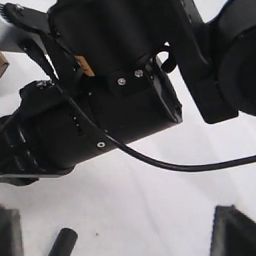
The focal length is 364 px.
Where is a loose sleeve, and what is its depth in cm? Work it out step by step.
Location: (61, 249)
Edges: (52, 245), (71, 253)
Size in pixels = sqrt((71 - 52)^2 + (253 - 245)^2) = 21 px
Real size ≈ 1.7 cm
Depth = focal length * real size / size in pixels = 364 * 1.7 / 21 = 29.5 cm
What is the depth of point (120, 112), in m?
0.22
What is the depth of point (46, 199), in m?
0.34
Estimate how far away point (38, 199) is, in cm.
33.4
